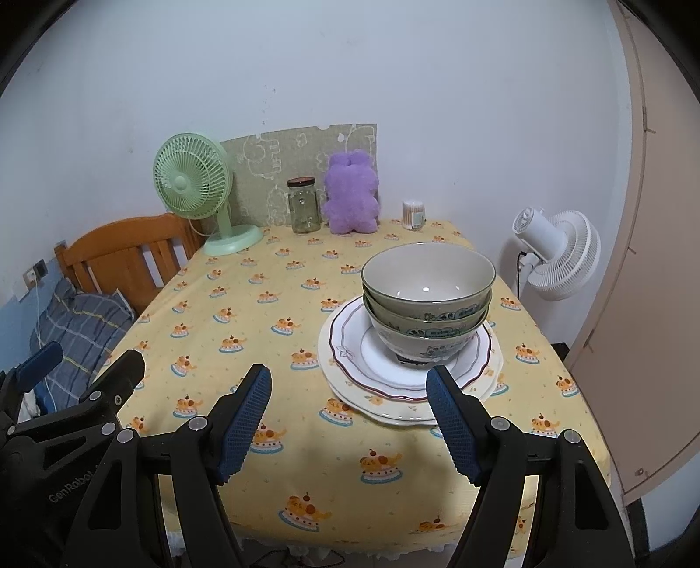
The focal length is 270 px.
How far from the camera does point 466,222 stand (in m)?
0.748

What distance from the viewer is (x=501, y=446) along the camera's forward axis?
0.203 ft

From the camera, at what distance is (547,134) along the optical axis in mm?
555

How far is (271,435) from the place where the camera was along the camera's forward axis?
0.241 m

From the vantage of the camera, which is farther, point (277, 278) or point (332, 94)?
point (332, 94)

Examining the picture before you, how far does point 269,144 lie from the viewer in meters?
0.624

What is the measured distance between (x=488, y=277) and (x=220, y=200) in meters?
0.549

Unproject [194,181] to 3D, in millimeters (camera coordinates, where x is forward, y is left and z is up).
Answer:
(463, 324, 250)

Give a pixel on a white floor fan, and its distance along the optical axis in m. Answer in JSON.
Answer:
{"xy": [556, 254], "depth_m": 0.573}

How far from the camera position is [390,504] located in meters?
0.179

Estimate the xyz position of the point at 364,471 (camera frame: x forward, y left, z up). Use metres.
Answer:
(0.207, -0.015, -0.155)

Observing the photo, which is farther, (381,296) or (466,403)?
(381,296)

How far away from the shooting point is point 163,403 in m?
0.265

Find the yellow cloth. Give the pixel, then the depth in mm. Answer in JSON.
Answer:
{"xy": [245, 306], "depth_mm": 428}

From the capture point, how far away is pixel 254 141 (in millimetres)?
615

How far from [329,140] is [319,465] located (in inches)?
27.80

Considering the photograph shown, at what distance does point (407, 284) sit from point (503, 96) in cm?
72.4

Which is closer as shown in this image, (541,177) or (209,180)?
(209,180)

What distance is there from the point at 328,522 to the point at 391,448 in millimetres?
94
